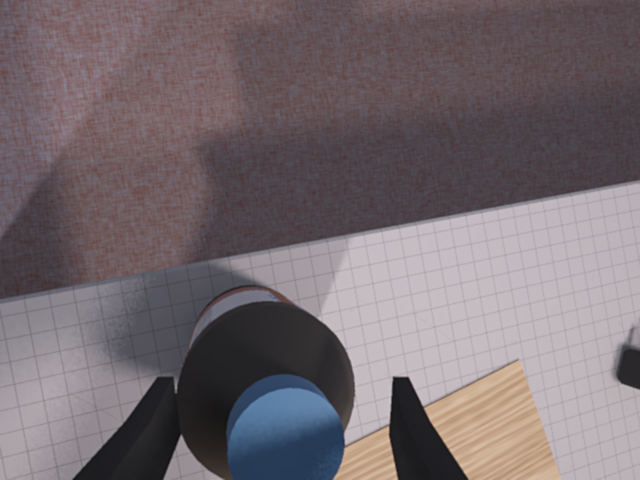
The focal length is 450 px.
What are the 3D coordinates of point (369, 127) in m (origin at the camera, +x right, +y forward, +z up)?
(0.117, 1.050, 0.265)

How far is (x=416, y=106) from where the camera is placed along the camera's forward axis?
1078mm

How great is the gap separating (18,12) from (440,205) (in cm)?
98.9

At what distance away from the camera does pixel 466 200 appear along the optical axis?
3.615ft

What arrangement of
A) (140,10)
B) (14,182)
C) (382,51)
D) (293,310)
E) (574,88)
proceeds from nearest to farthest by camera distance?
1. (293,310)
2. (14,182)
3. (140,10)
4. (382,51)
5. (574,88)

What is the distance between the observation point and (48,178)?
2.935 feet

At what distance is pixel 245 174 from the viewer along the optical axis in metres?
0.982

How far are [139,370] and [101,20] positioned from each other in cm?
93.8

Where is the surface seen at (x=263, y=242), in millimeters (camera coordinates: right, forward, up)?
(-125, 988, -6)

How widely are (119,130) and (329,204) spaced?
1.551 feet

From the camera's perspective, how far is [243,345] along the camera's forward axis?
5.49 inches

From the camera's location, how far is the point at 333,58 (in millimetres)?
1034

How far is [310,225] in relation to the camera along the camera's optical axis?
101.2 centimetres

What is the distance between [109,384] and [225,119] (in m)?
0.824

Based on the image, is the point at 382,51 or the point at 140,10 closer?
the point at 140,10

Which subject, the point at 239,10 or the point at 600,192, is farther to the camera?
the point at 239,10

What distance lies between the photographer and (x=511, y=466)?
11.01 inches

